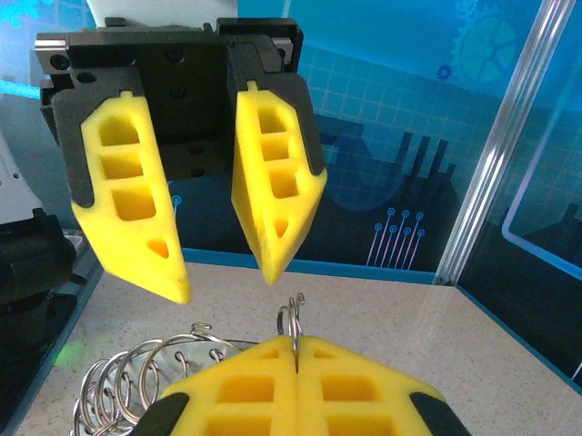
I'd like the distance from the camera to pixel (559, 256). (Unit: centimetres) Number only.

62.0

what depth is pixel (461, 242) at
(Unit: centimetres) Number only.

81.6

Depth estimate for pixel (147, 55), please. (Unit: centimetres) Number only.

12.3

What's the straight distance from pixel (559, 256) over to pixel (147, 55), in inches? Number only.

28.7

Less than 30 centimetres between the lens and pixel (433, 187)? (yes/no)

no

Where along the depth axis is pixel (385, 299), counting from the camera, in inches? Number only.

26.4

